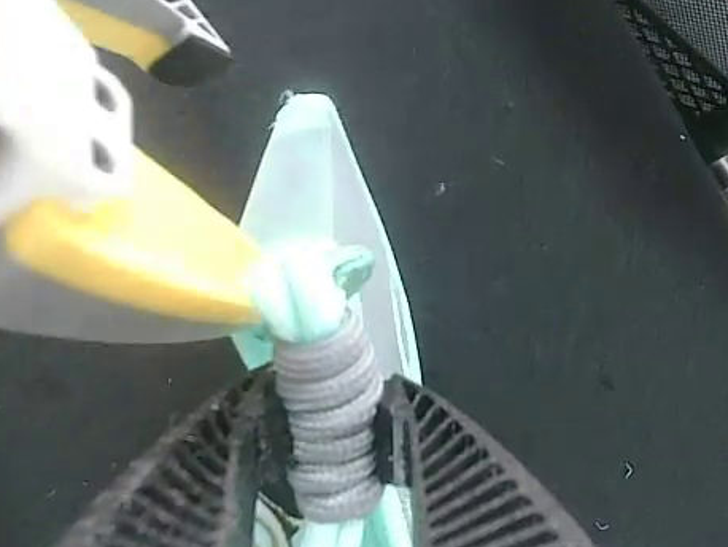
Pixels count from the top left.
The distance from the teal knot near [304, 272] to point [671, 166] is 41.1 centimeters.
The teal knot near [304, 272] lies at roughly 12.0 centimeters from the camera.
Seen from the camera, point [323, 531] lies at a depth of 13.1 centimeters.
